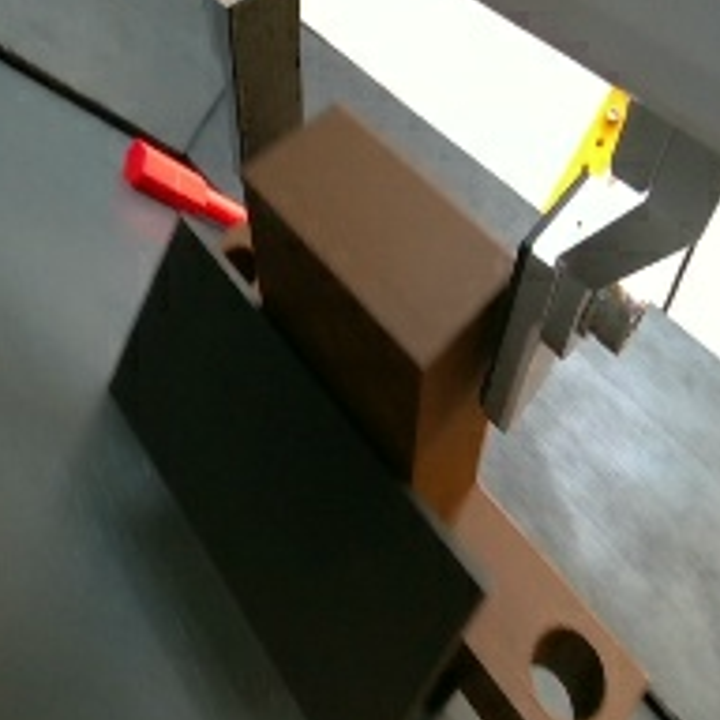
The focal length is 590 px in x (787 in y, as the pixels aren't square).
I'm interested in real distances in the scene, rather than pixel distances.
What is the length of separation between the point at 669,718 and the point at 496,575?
21.2 centimetres

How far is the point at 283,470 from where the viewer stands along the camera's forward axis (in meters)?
0.150

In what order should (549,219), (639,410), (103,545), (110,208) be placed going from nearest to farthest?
(549,219) < (103,545) < (110,208) < (639,410)

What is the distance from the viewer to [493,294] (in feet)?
0.393

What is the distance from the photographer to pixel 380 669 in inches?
5.23

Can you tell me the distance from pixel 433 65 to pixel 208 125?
704 millimetres

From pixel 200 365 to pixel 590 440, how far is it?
292 mm

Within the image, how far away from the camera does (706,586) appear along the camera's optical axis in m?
0.338

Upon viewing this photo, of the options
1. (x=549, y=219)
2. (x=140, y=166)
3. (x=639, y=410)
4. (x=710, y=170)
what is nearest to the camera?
(x=710, y=170)

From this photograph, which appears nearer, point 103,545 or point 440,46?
point 103,545

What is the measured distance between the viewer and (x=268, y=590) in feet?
0.489

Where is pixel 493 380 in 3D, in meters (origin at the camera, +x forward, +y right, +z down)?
(0.122, 0.027, 0.003)

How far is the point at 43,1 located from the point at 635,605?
18.55 inches

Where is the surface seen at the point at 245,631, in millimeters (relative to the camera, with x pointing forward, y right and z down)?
(147, -29, 52)

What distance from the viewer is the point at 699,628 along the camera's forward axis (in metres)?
0.325

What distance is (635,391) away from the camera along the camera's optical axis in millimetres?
402

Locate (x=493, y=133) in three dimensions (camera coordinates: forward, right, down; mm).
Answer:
(1079, 241, -308)

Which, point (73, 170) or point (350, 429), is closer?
point (350, 429)

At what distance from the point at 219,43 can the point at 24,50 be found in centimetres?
31.6

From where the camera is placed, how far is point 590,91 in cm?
98.0

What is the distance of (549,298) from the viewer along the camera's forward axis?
4.11 inches

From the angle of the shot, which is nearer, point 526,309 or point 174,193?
point 526,309
